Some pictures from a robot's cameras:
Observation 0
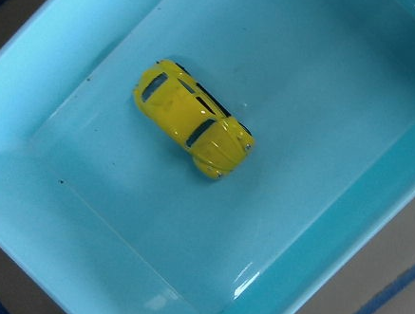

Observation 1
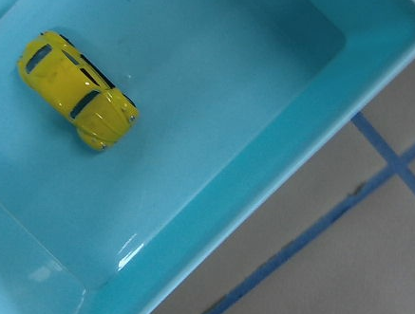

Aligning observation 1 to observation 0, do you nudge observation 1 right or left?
right
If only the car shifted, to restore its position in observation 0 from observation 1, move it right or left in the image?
right
